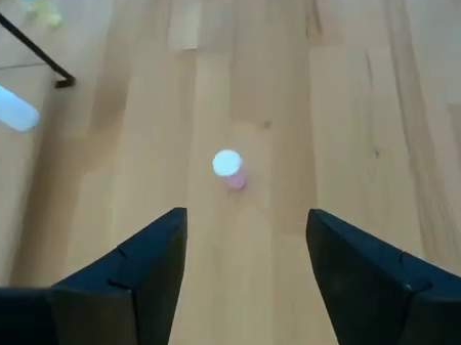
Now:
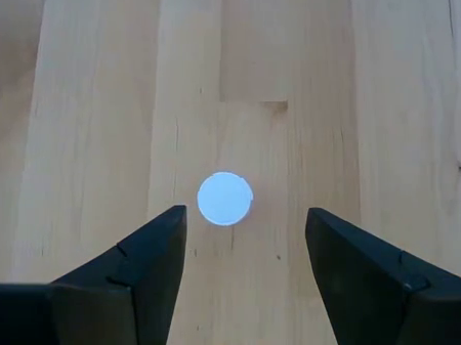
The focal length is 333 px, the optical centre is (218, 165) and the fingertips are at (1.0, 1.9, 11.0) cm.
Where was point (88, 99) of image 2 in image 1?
[154, 126]
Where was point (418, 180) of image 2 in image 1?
[351, 163]
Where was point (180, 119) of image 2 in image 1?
[207, 134]
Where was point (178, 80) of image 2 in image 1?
[206, 111]
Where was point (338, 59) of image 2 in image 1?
[301, 95]
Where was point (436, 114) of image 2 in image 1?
[361, 123]
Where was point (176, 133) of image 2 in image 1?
[205, 142]
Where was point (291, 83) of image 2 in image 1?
[273, 110]
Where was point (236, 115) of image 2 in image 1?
[240, 130]
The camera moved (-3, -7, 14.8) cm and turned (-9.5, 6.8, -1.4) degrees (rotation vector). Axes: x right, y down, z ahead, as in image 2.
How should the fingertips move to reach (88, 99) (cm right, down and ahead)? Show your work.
Match in image 1: (154, 126)
Lens distortion: small
Without the rotation = (154, 126) rotated by (9.5, -6.8, 1.4) degrees = (110, 64)
Parallax in y = 64 - 99 = -35 px
Pixels from centre = 64 - 165 = -101 px
Depth = (focal length * move down - pixels from centre * move ahead) / parallax = (333 * (-7) - (-101) * 14.8) / (-35) = (-2331 - (-1494.8)) / (-35) = -836.2 / (-35) = 23.9 cm
Right of the camera = (x - centre x) * depth / focal length = (88 - 218) * 23.9 / 333 = -9.3 cm
Down from the camera = (y - centre y) * depth / focal length = (99 - 165) * 23.9 / 333 = -4.7 cm
Offset = (right, down, depth) - fingertips = (-9.3, -4.7, 23.9) - (1.0, 1.9, 11.0) = (-10.3, -6.6, 12.9) cm
If I closed now, would that point be between the fingertips? no
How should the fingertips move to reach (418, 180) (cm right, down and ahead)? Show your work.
Match in image 1: (351, 163)
Lens distortion: small
Without the rotation = (351, 163) rotated by (9.5, -6.8, 1.4) degrees = (309, 111)
Parallax in x = 309 - 418 = -109 px
Pixels from centre = 309 - 218 = 91 px
Depth = (focal length * move right - pixels from centre * move ahead) / parallax = (333 * (-3) - 91 * 14.8) / (-109) = (-999 - 1346.8) / (-109) = -2345.8 / (-109) = 21.5 cm
Right of the camera ~ 13.1 cm
Down from the camera ~ 1.0 cm
Offset = (right, down, depth) - fingertips = (13.1, 1.0, 21.5) - (1.0, 1.9, 11.0) = (12.1, -0.9, 10.5) cm
If I closed now, would that point be between the fingertips? no
